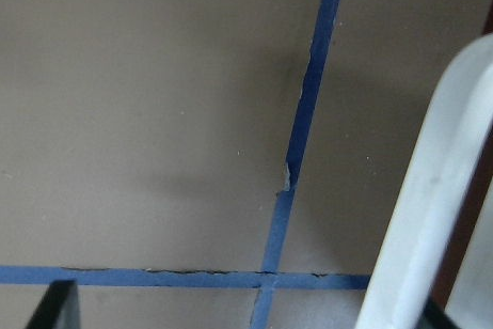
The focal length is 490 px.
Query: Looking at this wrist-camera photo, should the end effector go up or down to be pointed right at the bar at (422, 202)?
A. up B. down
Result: A.
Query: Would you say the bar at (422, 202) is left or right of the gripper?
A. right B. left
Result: A.
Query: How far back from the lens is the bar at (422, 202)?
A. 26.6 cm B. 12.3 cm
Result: B.
